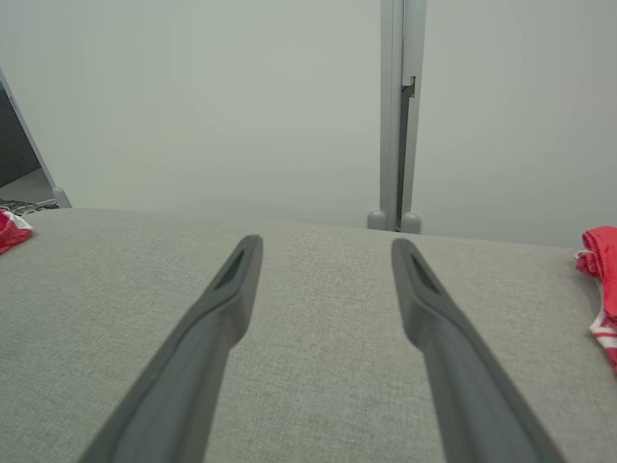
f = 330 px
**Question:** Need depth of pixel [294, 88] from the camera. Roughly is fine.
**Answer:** 605 mm

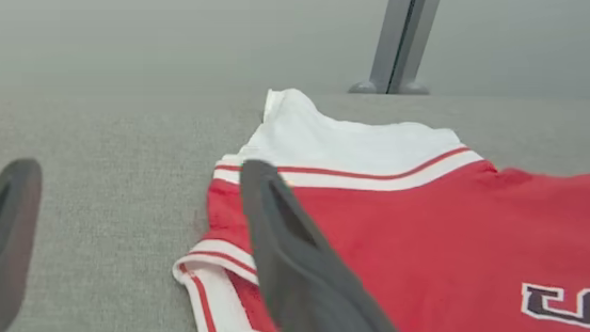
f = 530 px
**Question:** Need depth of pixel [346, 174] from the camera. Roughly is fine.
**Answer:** 330 mm

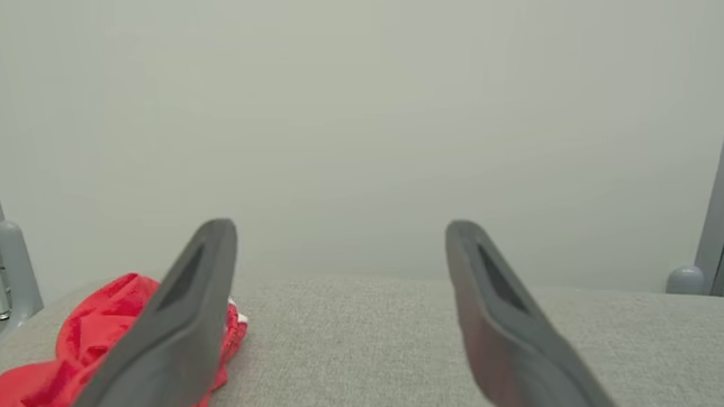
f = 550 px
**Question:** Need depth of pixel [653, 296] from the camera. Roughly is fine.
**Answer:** 407 mm

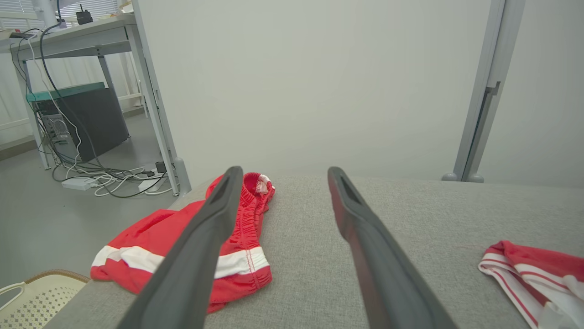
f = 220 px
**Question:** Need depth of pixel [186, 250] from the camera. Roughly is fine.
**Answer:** 64 mm

